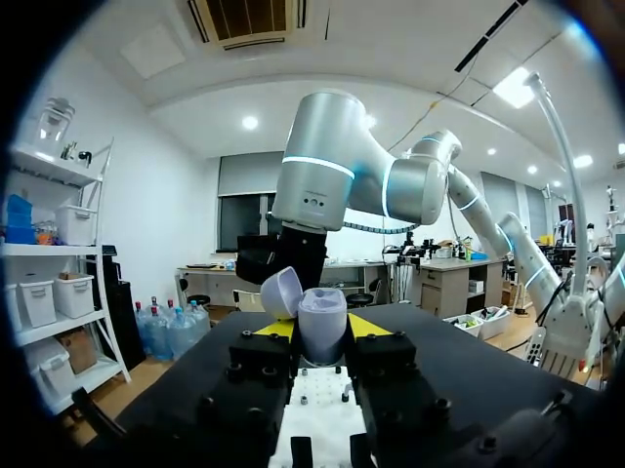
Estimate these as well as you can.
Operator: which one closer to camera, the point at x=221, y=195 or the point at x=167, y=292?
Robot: point at x=167, y=292
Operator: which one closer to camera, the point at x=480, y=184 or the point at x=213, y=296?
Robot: point at x=213, y=296
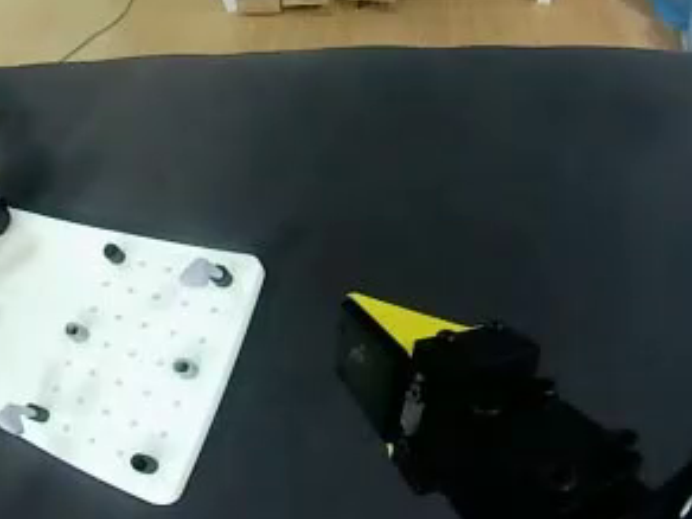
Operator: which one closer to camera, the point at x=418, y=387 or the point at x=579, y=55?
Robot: point at x=418, y=387
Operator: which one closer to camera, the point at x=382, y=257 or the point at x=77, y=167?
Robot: point at x=382, y=257
